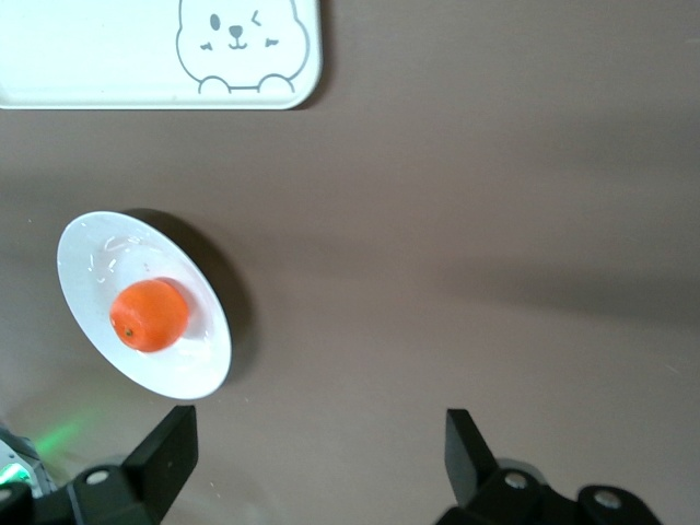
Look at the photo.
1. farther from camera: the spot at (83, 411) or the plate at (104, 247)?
the spot at (83, 411)
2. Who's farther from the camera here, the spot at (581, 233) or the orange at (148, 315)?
the orange at (148, 315)
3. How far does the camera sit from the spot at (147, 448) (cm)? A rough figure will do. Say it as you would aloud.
twelve centimetres
